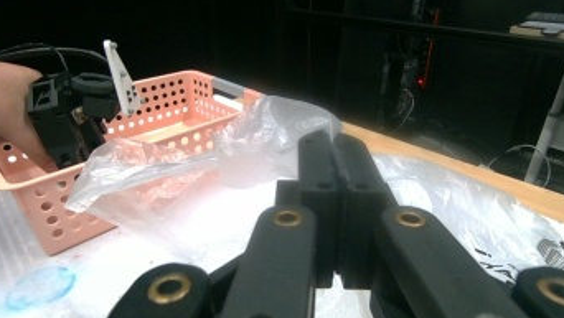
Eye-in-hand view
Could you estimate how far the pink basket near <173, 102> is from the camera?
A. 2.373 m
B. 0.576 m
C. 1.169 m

B.

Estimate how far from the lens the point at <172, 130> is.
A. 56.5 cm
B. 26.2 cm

A.

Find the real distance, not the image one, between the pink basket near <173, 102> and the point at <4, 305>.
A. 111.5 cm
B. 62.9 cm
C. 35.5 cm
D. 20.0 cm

C.

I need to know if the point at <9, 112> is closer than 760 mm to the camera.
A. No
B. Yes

B.

